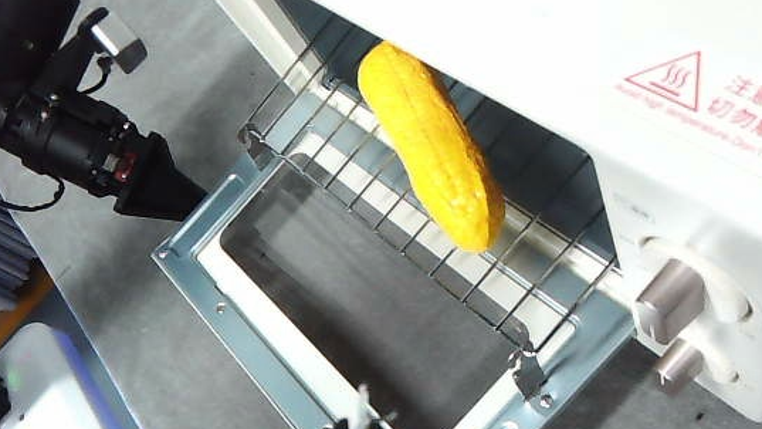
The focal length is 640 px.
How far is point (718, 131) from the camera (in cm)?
15.8
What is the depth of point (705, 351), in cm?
24.4
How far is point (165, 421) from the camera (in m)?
0.462
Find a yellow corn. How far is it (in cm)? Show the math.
Pixel: (403, 93)
Endpoints: (403, 162), (466, 128)
Size in pixels = √((466 - 403)² + (162 - 128)²) = 72 px
Physical size ≈ 3.4 cm
Depth = focal length × physical size / size in pixels = 640 × 3.4 / 72 = 30.2 cm
